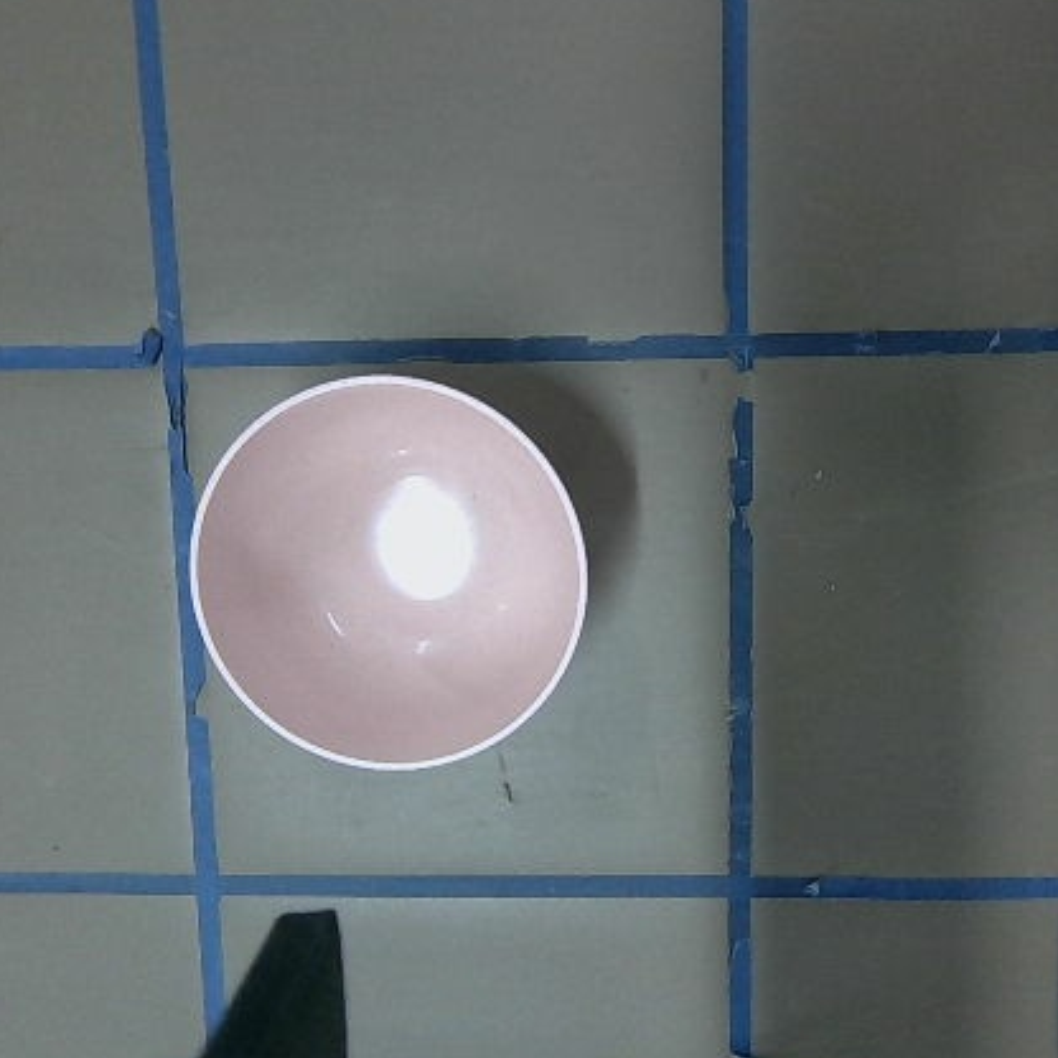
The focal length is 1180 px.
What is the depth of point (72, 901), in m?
0.536
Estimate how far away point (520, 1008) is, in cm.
53.5
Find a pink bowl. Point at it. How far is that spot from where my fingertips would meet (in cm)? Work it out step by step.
Where the fingertips would meet: at (693, 937), depth ~ 16.0 cm
Pink bowl: at (387, 568), depth ~ 49.8 cm
Ahead = object depth - fingertip depth = 49.8 - 16.0 = 33.8 cm
Right of the fingertips ~ -10.4 cm
Down from the fingertips ~ -3.3 cm
Distance = sqrt(ahead**2 + right**2 + down**2) = sqrt(33.8**2 + (-10.4)**2 + (-3.3)**2) = 35.5 cm
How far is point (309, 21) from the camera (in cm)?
47.3
